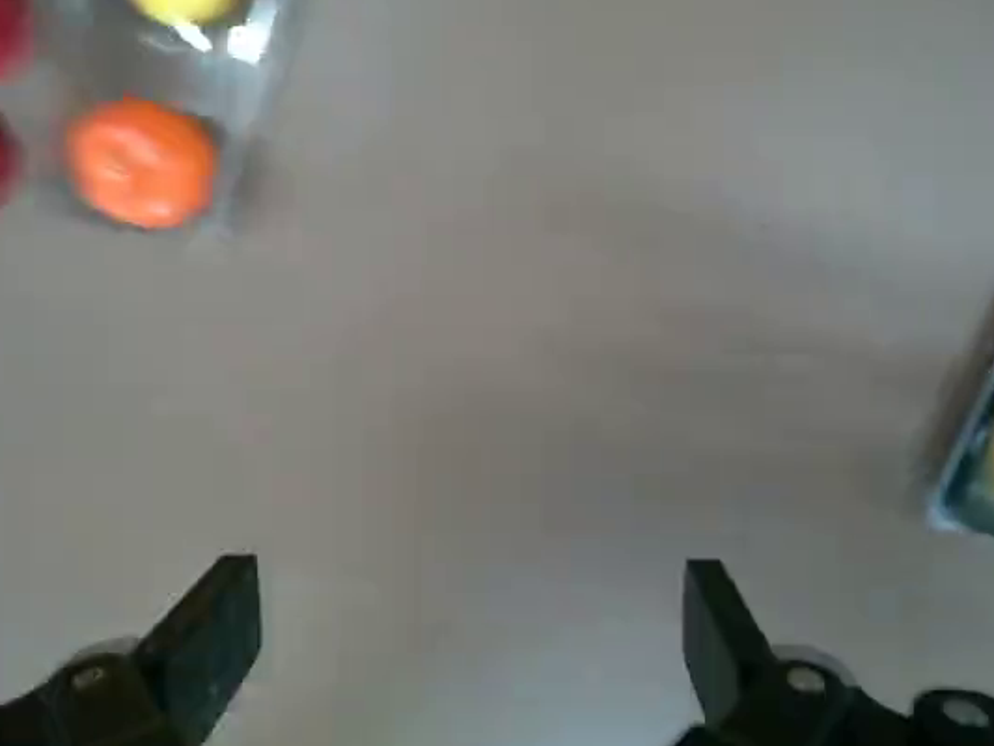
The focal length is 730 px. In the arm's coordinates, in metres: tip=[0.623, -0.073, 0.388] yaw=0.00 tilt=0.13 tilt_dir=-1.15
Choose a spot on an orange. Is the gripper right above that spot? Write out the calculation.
Orange: pixel (144, 157)
Where the gripper would land: (484, 277)
Error right in the image: about -0.201 m
Error up in the image: about 0.089 m
Image right, in the arm's axes = (cos(yaw), sin(yaw)) = (cos(0.00), sin(0.00)) = (1.000, 0.000)
Image up, in the arm's axes = (-sin(yaw), cos(yaw)) = (0.000, 1.000)
Move = error right * image right + error up * image up = -0.201 * (1.000, 0.000) + 0.089 * (0.000, 1.000) = (-0.201, 0.089) m
New position = tip + move = (0.623, -0.073) + (-0.201, 0.089) = (0.422, 0.016) m
Distance to move = sqrt((-0.201)^2 + 0.089^2) = 0.220 m
Lined up (within 0.02 m)? 0.220 >= 0.02, so no
